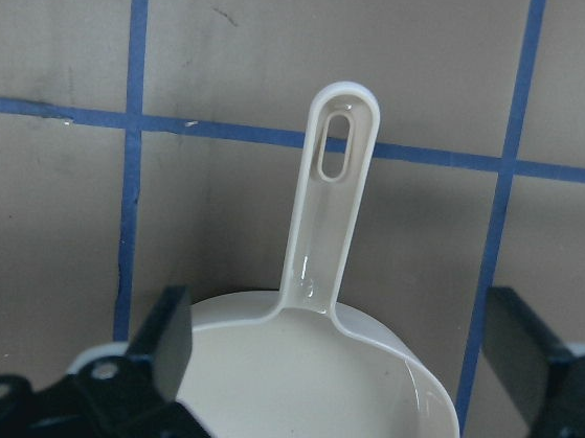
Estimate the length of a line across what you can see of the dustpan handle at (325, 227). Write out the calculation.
Actual span ≈ 14.6 cm
Endpoints: (312, 310), (349, 83)
Span in the image = √((349 − 312)² + (310 − 83)²) = 230 px
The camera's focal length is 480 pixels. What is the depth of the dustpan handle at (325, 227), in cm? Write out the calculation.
Depth = focal length × actual span ÷ span in the image = 480 × 14.6 ÷ 230 = 30.5 cm
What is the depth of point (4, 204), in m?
0.302
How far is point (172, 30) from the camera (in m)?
0.294
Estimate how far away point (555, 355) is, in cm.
10.5
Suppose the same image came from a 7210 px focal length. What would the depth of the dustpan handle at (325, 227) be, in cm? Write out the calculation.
Depth = focal length × actual span ÷ span in the image = 7210 × 14.6 ÷ 230 = 457.7 cm
